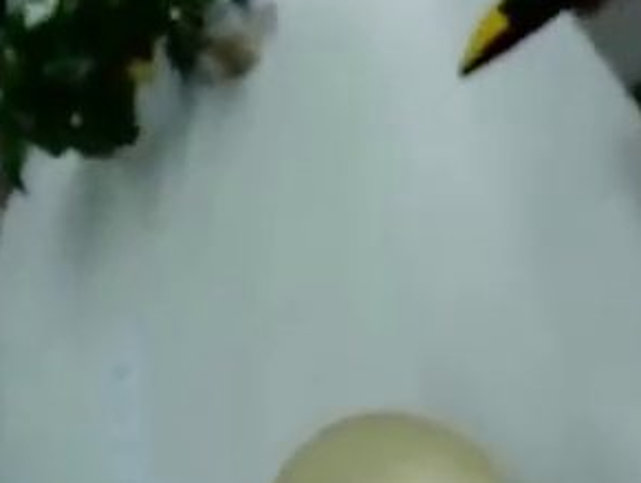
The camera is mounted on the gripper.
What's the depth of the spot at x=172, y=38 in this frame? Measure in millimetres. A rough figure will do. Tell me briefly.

The estimated depth of the spot at x=172, y=38 from the camera is 623 millimeters.

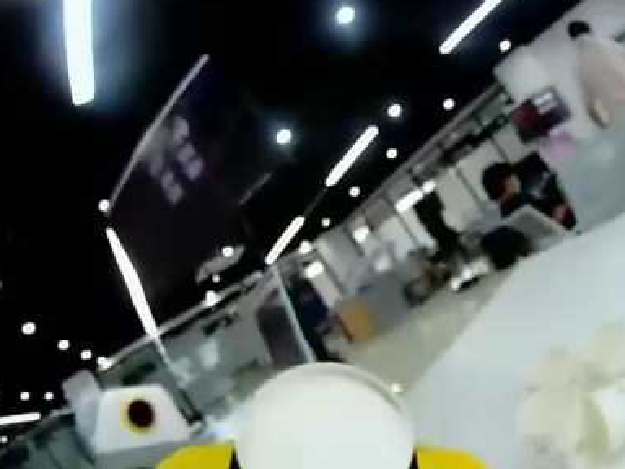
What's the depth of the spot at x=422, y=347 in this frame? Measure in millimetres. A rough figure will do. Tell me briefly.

The estimated depth of the spot at x=422, y=347 from the camera is 3578 millimeters.

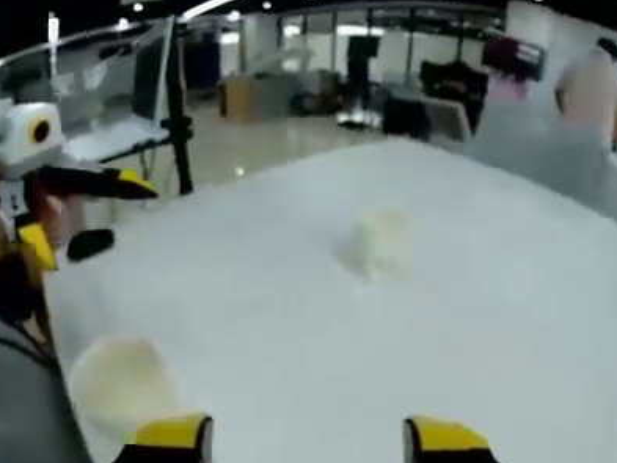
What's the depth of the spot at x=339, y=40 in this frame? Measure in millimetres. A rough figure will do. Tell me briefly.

The estimated depth of the spot at x=339, y=40 from the camera is 5071 millimeters.

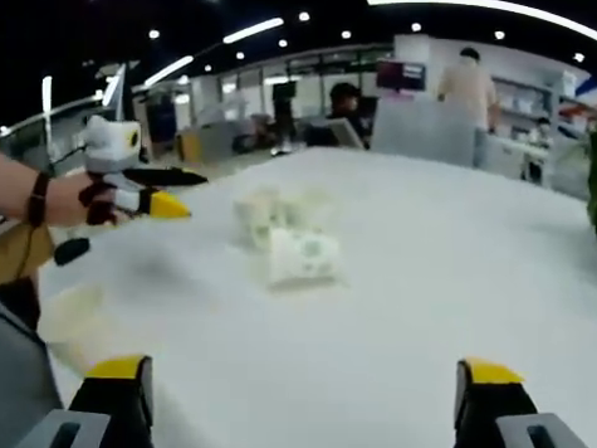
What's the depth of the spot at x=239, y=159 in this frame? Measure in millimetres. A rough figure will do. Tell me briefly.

The estimated depth of the spot at x=239, y=159 from the camera is 5033 millimeters.

